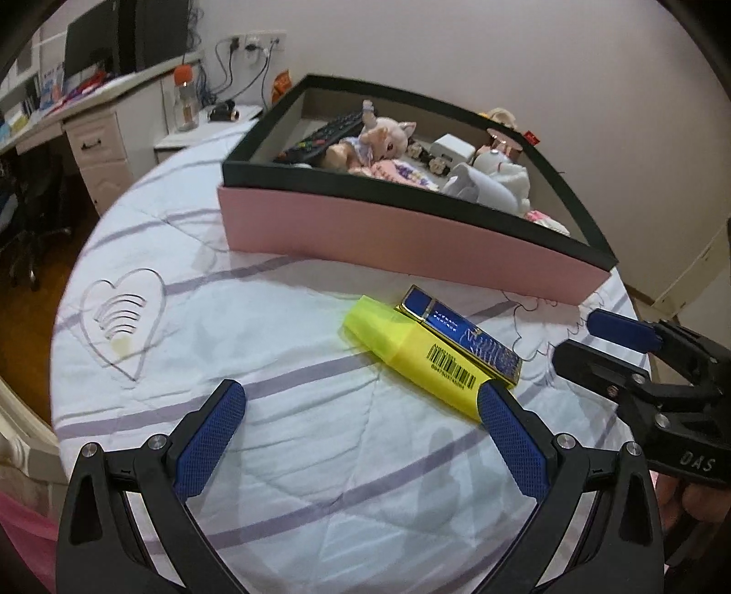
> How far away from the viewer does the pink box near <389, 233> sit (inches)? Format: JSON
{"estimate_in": 5.7}
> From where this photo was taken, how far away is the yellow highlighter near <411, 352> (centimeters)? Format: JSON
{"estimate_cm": 12.7}
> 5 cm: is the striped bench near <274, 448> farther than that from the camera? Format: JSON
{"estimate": true}
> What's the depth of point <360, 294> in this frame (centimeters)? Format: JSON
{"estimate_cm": 15.5}
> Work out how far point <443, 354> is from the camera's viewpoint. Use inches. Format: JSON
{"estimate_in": 5.1}
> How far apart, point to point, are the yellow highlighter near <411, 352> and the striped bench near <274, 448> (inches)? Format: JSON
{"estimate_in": 2.9}
